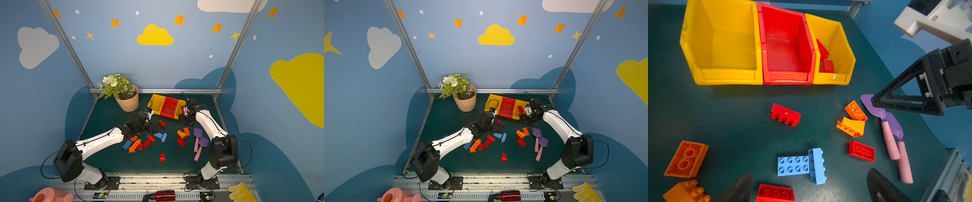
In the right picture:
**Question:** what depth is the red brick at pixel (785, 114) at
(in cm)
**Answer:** Maybe 24.4 cm.

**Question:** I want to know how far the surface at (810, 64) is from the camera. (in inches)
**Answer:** Depth: 10.9 in.

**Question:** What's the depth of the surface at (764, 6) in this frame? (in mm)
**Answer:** Its depth is about 266 mm.

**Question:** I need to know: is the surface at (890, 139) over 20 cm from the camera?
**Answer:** yes

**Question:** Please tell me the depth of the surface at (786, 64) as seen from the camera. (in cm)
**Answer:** 32.1 cm or so.

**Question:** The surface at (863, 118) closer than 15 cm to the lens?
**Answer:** no

